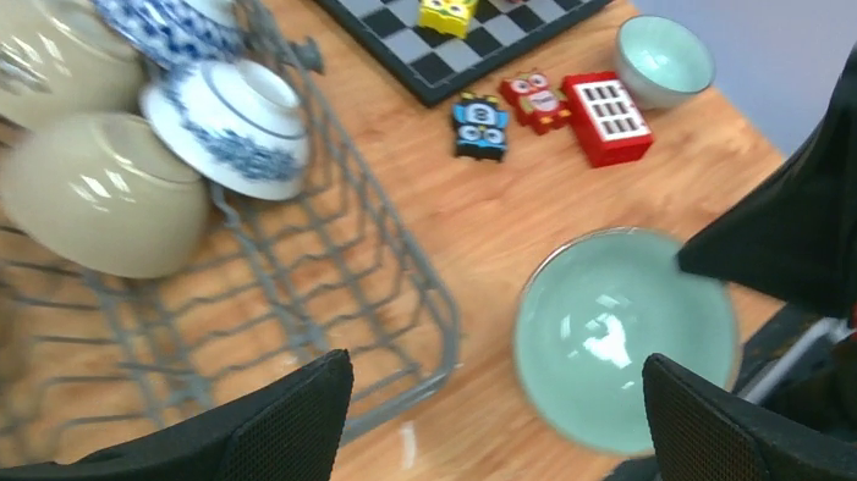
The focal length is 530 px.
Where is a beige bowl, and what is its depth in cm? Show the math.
Location: (97, 189)
Edges: (54, 252), (162, 144)
Size in pixels = √((162 - 54)² + (252 - 144)²) = 153 px
Physical size ≈ 9.0 cm
Depth = focal length · physical size / size in pixels = 530 · 9.0 / 153 = 31.2 cm
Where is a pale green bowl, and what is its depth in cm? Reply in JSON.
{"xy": [615, 308], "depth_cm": 29.3}
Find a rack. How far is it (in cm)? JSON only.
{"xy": [309, 280], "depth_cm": 41.5}
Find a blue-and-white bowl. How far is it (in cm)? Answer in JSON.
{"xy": [183, 31], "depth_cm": 38.5}
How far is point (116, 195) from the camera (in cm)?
30.9
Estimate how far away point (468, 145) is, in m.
0.491
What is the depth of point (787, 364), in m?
0.495
